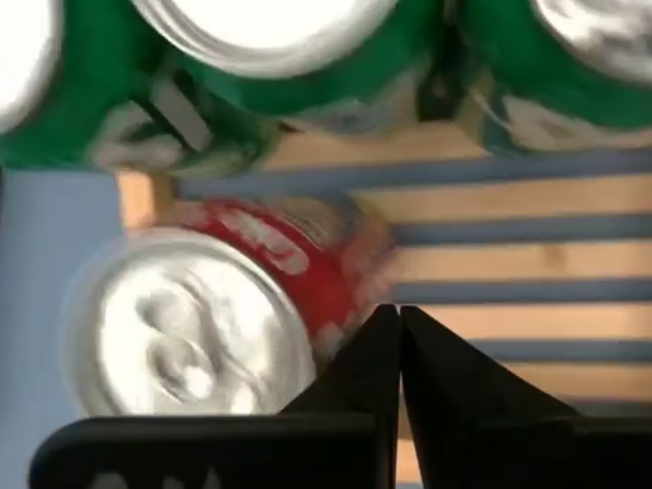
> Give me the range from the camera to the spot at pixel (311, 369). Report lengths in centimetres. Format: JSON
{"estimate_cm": 9.6}
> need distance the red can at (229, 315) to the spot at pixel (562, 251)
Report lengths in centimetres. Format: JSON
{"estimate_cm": 15.0}
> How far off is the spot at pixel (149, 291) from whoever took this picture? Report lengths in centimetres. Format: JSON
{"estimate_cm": 9.4}
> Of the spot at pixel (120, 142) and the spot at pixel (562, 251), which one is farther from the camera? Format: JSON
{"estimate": "spot at pixel (562, 251)"}
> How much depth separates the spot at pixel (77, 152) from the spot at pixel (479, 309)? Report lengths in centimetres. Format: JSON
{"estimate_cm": 8.3}
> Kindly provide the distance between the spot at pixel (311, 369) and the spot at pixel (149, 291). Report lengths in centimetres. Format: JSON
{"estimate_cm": 3.7}
